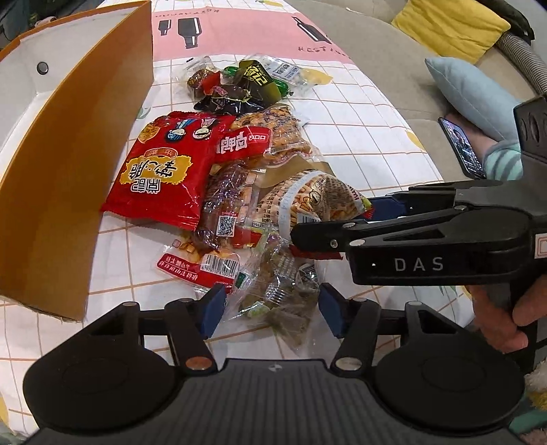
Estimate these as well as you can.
Q1. How far away from the viewer does the large red chip bag @ [164, 178] sit?
A1. Roughly 7 inches

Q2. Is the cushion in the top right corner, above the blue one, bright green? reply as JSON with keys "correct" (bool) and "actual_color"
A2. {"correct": false, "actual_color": "yellow"}

Q3. the depth at the pale blue cushion @ [475, 96]?
A3. Roughly 14 inches

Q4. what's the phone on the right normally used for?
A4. calls, messages and apps

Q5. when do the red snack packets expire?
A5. Can't tell the expiry date from this photo.

